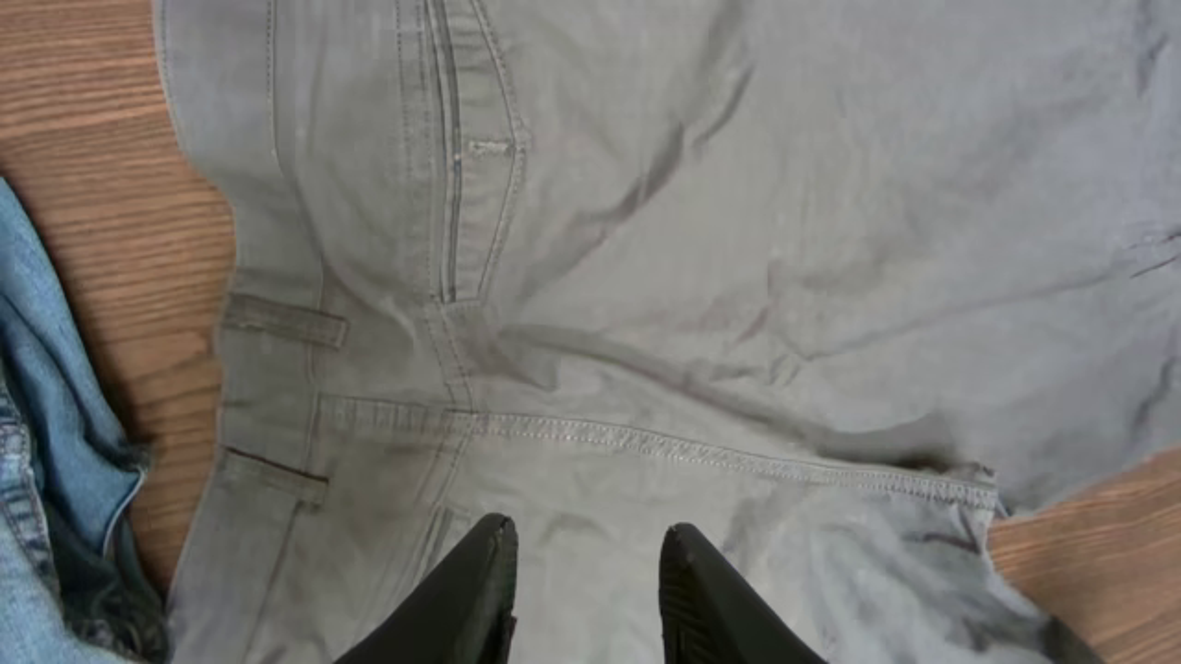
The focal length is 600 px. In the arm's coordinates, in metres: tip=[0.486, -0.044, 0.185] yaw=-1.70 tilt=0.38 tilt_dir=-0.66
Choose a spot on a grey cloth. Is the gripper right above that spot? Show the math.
Grey cloth: at (698, 259)
Spot straight below the gripper: (510, 352)
Offset right in the picture ≈ 0.091 m
Offset up in the picture ≈ 0.044 m
Picture right, in the arm's axes = (cos(yaw), sin(yaw)) = (cos(-1.70), sin(-1.70)) = (-0.129, -0.992)
Picture up, in the arm's axes = (-sin(yaw), cos(yaw)) = (0.992, -0.129)
Move = offset right · picture right + offset up · picture up = 0.091 · (-0.129, -0.992) + 0.044 · (0.992, -0.129) = (0.032, -0.096) m
Target = tip + move = (0.486, -0.044) + (0.032, -0.096) = (0.518, -0.140) m
Distance to move = √(0.032² + (-0.096)²) = 0.101 m
Lined up (within 0.02 m)? 0.101 ≥ 0.02, so no
